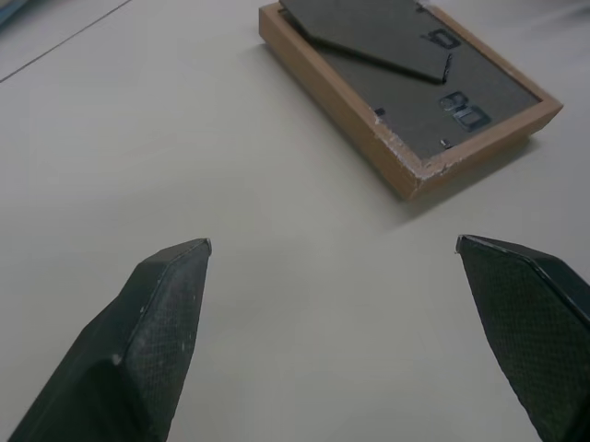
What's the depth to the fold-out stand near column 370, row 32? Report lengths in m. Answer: 0.245 metres
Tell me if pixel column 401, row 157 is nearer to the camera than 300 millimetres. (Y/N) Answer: Y
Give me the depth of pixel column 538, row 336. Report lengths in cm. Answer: 6.9 centimetres
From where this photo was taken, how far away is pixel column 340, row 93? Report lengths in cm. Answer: 21.5 centimetres
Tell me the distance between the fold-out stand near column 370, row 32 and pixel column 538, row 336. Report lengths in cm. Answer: 23.2 centimetres
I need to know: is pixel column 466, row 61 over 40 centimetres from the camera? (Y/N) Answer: N
